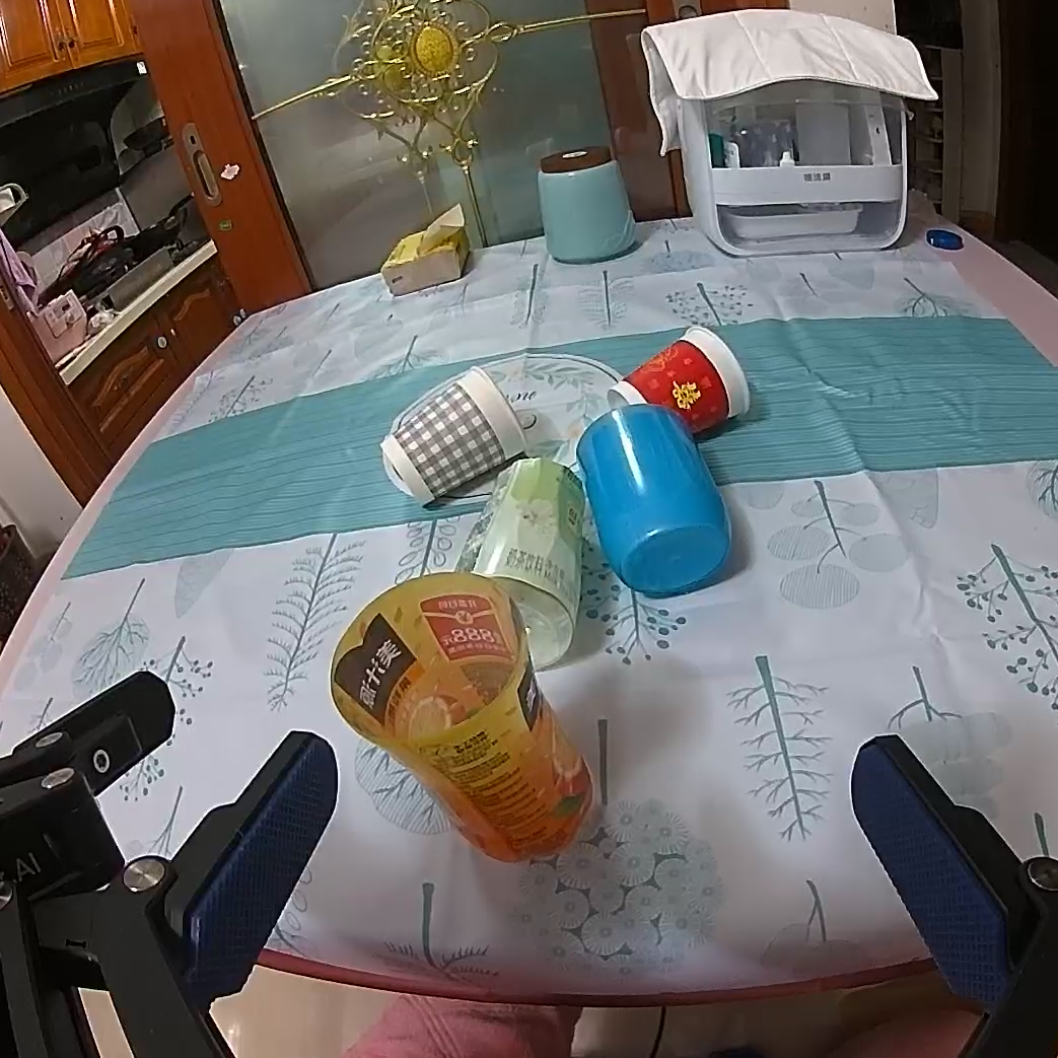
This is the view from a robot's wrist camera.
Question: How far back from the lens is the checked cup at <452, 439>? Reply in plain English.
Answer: Maybe 43.3 cm.

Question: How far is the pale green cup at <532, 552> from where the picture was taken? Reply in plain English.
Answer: Close to 32.2 cm.

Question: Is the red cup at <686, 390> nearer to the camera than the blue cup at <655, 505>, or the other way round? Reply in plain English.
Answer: Looks like the blue cup.

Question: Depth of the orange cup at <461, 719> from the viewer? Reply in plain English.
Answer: Roughly 18.1 cm.

